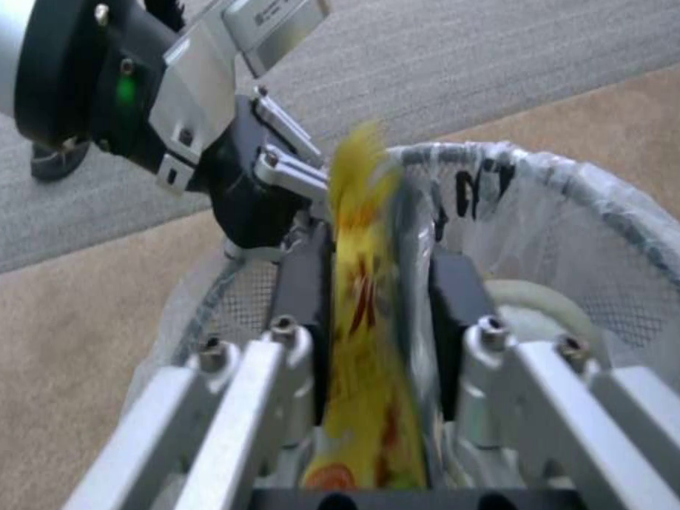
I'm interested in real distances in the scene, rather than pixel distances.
How distant is pixel (667, 123) from pixel (152, 295)? A rough figure will do.
approx. 1008 mm
Give me the depth of pixel (68, 223). A rough figure will do.
approx. 717 mm
How far would I have to move to get from pixel (93, 300) to pixel (108, 428) in a straight line? A rough figure will do.
approx. 222 mm
